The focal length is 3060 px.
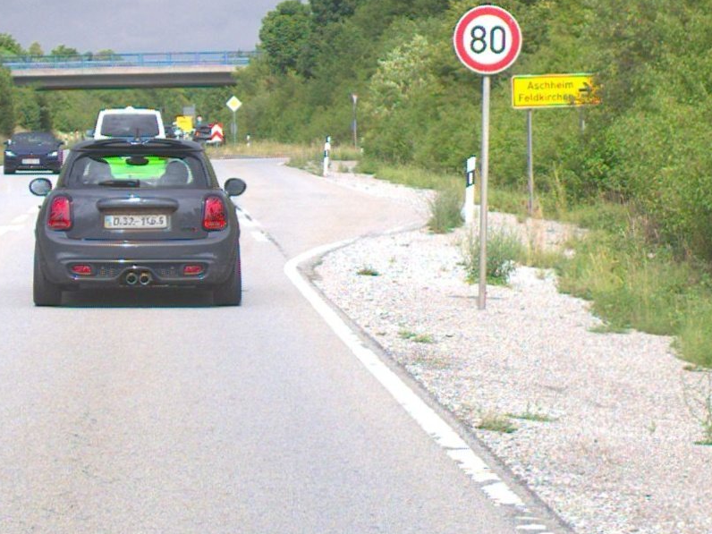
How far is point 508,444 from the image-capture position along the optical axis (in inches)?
592

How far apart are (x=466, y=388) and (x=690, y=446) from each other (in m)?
2.56

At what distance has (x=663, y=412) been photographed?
18258mm

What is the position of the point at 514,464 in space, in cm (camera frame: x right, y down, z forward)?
(71, 87, 1376)

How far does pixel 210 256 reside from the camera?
24.2m

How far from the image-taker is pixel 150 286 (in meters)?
24.3

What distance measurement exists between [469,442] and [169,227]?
9900 mm

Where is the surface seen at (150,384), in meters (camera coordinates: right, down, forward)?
(-1.21, 0.69, 18.07)

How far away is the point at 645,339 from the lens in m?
24.6

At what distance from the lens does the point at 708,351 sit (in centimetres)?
2429

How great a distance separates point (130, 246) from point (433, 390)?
23.2ft

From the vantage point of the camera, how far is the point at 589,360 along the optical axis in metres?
21.4

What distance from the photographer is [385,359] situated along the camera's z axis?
1996cm

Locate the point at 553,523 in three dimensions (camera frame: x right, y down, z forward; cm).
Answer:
(75, 97, 1174)

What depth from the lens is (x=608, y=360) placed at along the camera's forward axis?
21707 millimetres

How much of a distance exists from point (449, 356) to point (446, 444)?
21.8 feet

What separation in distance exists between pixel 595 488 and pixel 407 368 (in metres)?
5.72

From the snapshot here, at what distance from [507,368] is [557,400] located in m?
2.13
